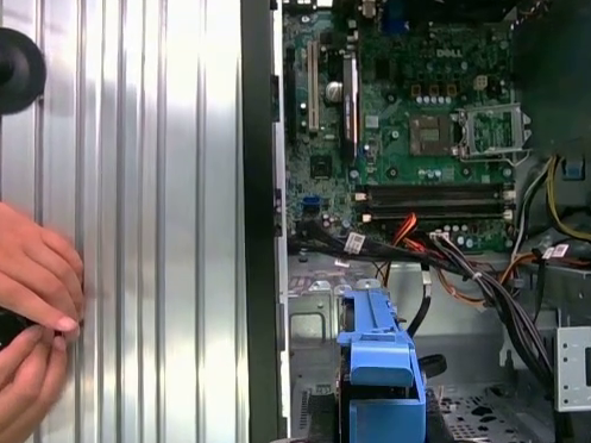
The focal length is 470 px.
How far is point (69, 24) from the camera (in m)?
0.466
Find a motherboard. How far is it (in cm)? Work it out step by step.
Location: (403, 125)
Edges: (390, 234), (407, 30)
Size in the image = √((407 - 390)² + (234 - 30)²) = 205 px
Real size ≈ 20.6 cm
Distance from the camera = focal length × real size / size in the image = 470 × 20.6 / 205 = 47.2 cm
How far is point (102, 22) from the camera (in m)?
0.469
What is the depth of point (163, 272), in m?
0.471
